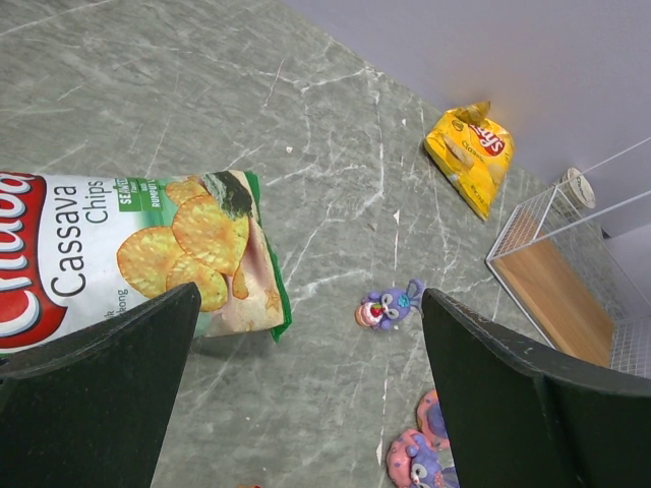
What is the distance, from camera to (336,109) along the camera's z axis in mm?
583

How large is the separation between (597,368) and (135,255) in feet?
0.87

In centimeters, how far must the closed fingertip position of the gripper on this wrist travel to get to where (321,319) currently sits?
29.1

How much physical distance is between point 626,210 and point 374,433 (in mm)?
826

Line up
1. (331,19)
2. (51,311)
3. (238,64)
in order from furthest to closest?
(331,19) → (238,64) → (51,311)

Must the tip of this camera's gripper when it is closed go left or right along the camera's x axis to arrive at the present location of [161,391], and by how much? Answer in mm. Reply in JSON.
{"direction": "left", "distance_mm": 42}

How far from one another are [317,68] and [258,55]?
0.10 m

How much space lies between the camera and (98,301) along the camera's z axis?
0.25 m

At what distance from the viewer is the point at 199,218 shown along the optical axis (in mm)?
309

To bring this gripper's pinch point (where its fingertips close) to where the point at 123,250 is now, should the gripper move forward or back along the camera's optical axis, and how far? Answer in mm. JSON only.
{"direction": "forward", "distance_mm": 118}

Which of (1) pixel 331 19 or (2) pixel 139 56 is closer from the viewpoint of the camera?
(2) pixel 139 56

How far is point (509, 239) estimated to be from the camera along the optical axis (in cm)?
66.8

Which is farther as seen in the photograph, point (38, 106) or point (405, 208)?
point (405, 208)

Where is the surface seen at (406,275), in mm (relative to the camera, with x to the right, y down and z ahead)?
(109, 38, 527)

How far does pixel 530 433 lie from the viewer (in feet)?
0.23

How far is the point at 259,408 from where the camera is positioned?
1.192ft

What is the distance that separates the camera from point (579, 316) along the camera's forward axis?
694 millimetres

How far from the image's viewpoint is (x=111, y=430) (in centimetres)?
9.0

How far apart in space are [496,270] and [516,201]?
0.20 m

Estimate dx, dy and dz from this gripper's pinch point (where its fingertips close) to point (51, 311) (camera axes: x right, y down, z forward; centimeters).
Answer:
(-15.9, 2.2, 8.8)

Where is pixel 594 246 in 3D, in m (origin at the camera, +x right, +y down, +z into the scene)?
(0.594, 0.000, 0.866)

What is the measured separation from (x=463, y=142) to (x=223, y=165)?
0.44m

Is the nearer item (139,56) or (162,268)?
(162,268)

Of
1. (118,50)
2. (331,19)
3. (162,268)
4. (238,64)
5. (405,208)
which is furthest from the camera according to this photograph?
(331,19)

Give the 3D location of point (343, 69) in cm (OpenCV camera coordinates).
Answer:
(3.1, -28.2, 63.1)

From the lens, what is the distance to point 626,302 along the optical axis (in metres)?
0.84

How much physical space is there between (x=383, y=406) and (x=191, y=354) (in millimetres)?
214
